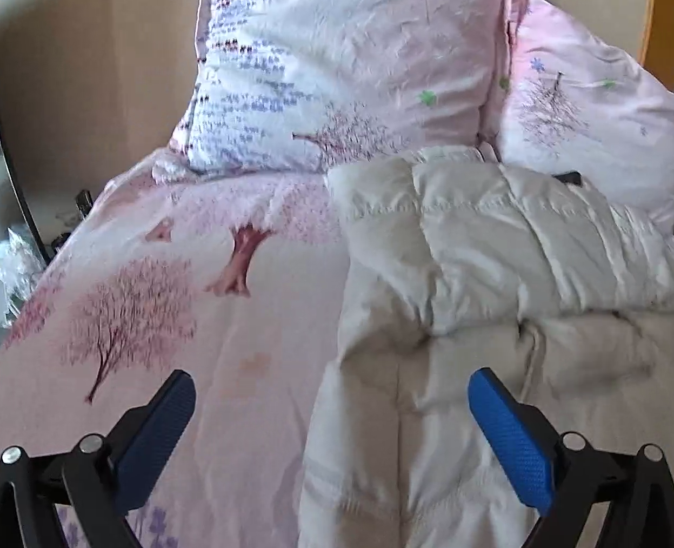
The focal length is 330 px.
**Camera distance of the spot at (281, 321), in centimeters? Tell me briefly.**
23.8cm or so.

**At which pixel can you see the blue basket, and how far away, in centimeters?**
There isn't a blue basket in this view.

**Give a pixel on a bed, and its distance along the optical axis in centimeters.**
(128, 307), 22.8cm

